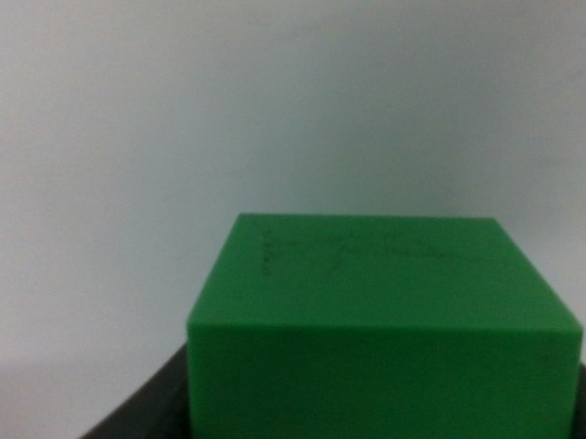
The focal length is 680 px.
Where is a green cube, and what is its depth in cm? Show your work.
Location: (384, 355)
Edge pixels: (188, 352), (580, 352)
Apparent span = 580 − 188 = 392 px
Actual span ≈ 5.3 cm
Distance = focal length × actual span / apparent span = 680 × 5.3 / 392 = 9.2 cm
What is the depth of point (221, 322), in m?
0.09
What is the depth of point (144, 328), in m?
0.18
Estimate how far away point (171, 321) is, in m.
0.18
